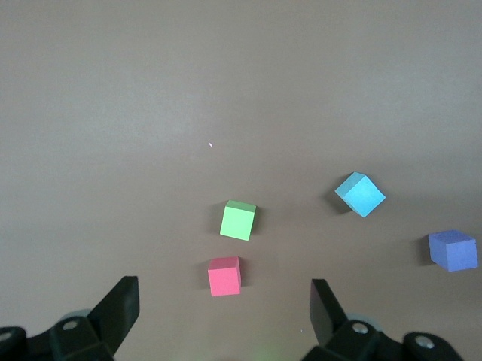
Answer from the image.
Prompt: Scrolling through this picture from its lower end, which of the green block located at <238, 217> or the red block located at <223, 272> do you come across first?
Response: the red block

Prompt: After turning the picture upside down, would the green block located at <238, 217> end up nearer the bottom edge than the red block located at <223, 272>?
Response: yes

